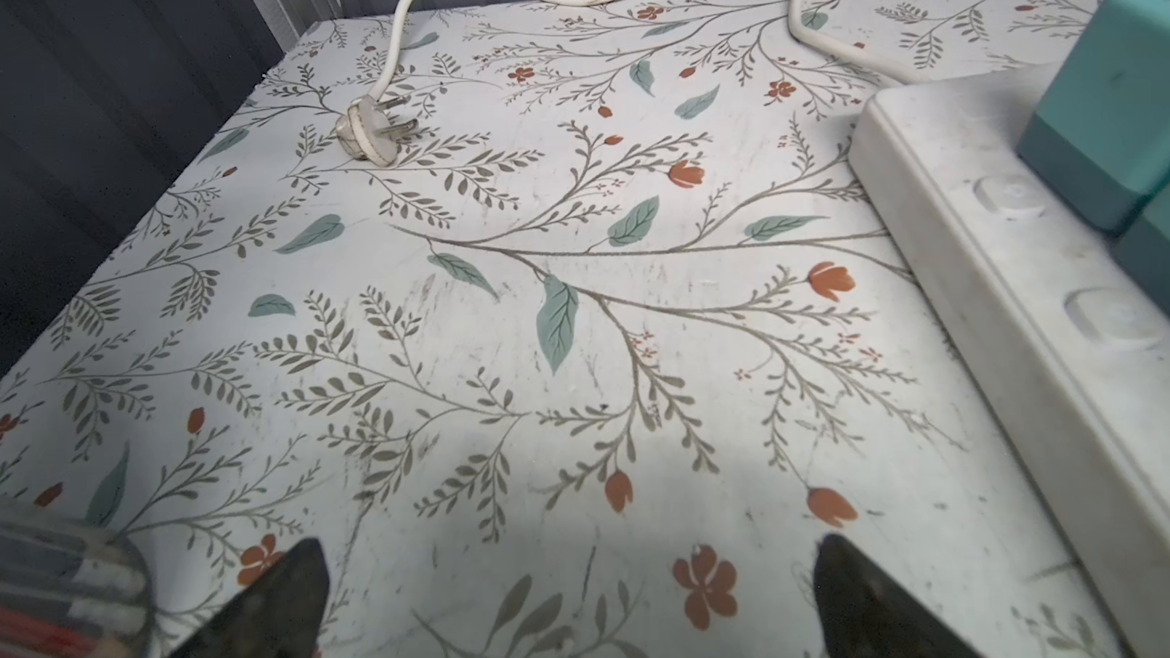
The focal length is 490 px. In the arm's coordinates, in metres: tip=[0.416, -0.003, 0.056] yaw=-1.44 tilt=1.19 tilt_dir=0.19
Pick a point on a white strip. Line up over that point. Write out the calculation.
White strip: at (1049, 333)
Spot straight below the gripper: (591, 612)
Gap right in the image ≈ 0.121 m
Gap up in the image ≈ 0.048 m
Image right, in the arm's axes = (cos(yaw), sin(yaw)) = (cos(-1.44), sin(-1.44)) = (0.130, -0.991)
Image up, in the arm's axes = (-sin(yaw), cos(yaw)) = (0.991, 0.130)
Move = gap right × image right + gap up × image up = 0.121 × (0.130, -0.991) + 0.048 × (0.991, 0.130) = (0.063, -0.114) m
Goal = tip + move = (0.416, -0.003) + (0.063, -0.114) = (0.479, -0.117) m
Length of the move = √(0.063² + (-0.114)²) = 0.130 m
Already lined up (within 0.02 m)? 0.130 ≥ 0.02, so no
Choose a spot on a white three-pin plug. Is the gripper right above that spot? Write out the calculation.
White three-pin plug: at (370, 133)
Spot straight below the gripper: (591, 612)
Gap right in the image ≈ -0.097 m
Gap up in the image ≈ 0.184 m
Image right, in the arm's axes = (cos(yaw), sin(yaw)) = (cos(-1.44), sin(-1.44)) = (0.130, -0.991)
Image up, in the arm's axes = (-sin(yaw), cos(yaw)) = (0.991, 0.130)
Move = gap right × image right + gap up × image up = -0.097 × (0.130, -0.991) + 0.184 × (0.991, 0.130) = (0.170, 0.120) m
Goal = tip + move = (0.416, -0.003) + (0.170, 0.120) = (0.586, 0.117) m
Length of the move = √(0.170² + 0.120²) = 0.208 m
Lined up (within 0.02 m)? 0.208 ≥ 0.02, so no
